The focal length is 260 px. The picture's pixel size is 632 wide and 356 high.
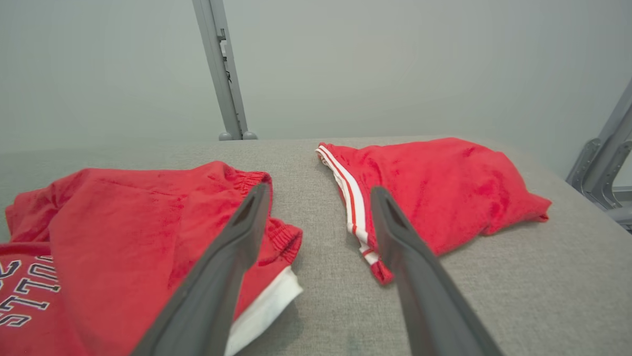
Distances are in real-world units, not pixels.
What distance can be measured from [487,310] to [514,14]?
67.1cm

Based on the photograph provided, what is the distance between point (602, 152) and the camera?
633 millimetres

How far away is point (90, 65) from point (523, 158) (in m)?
0.967

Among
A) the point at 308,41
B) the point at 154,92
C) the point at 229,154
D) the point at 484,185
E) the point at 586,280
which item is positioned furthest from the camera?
the point at 154,92

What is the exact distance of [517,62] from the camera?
1.989ft

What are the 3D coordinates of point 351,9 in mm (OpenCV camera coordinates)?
(77, -373, 569)

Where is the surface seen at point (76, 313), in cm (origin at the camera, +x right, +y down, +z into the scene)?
(-13.5, 7.6, 14.2)

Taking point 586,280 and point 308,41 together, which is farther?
point 308,41

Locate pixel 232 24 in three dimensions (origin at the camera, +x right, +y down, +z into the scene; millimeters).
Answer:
(-193, -354, 600)

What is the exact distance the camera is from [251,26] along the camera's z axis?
59.9 cm

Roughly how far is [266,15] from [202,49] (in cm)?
17.8

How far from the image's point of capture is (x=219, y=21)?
1.963ft

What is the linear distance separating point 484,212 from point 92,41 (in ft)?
2.908

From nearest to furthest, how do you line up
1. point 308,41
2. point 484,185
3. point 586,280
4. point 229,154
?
point 586,280 < point 484,185 < point 229,154 < point 308,41

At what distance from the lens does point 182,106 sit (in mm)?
719

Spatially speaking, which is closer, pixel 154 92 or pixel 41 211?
pixel 41 211

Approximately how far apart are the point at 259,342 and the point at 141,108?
0.778 meters

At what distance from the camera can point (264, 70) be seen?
0.655 metres

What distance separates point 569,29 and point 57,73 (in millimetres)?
1278

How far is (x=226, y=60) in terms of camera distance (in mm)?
647

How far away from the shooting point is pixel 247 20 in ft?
1.944

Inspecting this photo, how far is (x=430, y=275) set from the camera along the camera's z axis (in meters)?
0.068

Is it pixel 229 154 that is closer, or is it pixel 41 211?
pixel 41 211
